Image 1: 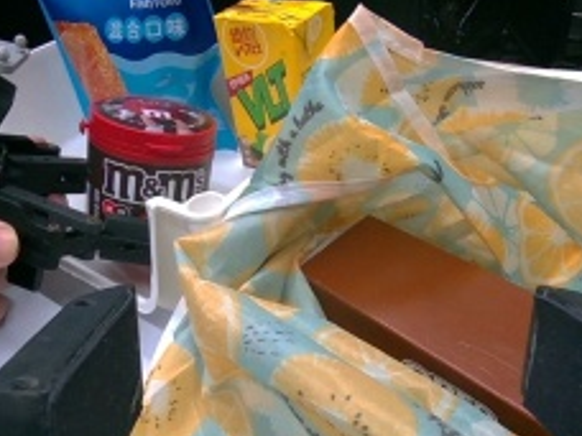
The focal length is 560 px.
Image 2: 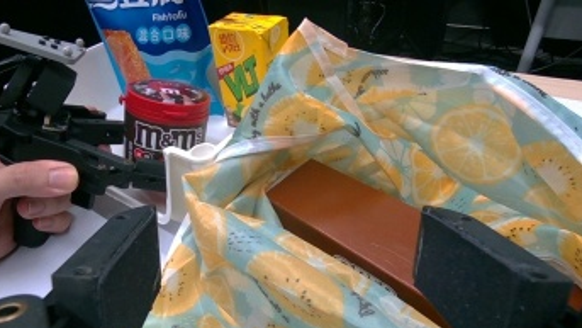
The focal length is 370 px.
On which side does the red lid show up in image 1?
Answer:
left
